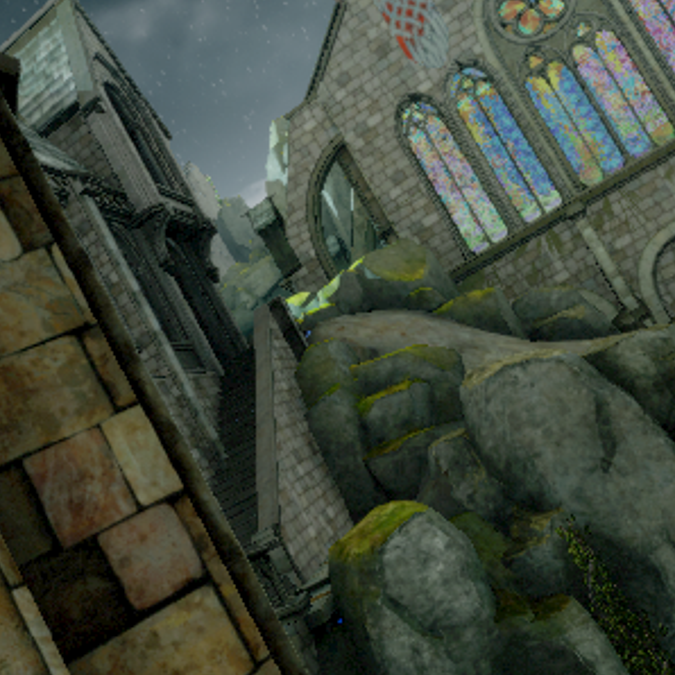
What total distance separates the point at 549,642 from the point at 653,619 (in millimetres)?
2615

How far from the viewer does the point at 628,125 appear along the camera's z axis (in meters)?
57.1

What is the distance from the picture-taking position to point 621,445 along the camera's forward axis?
14315mm

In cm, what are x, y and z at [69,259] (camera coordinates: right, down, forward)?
(-134, -38, 351)

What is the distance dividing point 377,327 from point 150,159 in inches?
415

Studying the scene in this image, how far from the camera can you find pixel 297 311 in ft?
96.5

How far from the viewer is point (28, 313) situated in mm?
3350

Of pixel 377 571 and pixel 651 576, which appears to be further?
pixel 651 576

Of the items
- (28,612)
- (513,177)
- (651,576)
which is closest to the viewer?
(28,612)

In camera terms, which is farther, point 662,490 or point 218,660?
point 662,490

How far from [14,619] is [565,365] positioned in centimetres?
1325

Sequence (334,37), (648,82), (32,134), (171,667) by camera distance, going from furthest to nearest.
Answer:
(334,37), (648,82), (32,134), (171,667)

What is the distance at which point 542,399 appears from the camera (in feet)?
47.9

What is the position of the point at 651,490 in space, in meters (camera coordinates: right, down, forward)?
(5.70, 2.91, 14.05)

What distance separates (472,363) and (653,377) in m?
7.27

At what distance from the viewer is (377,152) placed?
30.8 metres

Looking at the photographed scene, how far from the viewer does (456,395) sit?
68.1ft

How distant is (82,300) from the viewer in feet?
11.5

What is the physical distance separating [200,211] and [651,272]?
650 inches

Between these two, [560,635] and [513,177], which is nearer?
[560,635]

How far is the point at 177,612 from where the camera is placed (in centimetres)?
316

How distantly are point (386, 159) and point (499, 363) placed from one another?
17.3 metres

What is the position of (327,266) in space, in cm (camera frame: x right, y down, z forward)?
(-61, -285, 3109)
